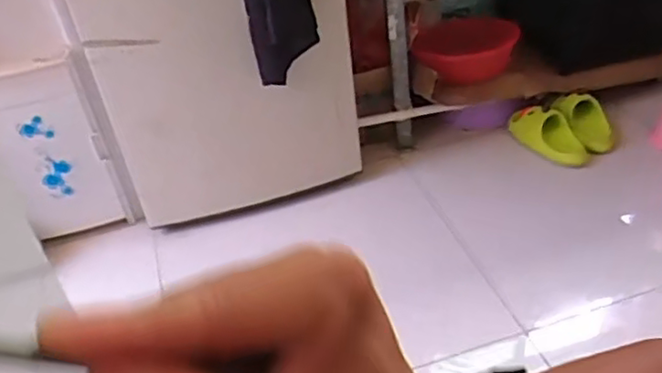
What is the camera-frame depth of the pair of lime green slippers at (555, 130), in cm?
150.3
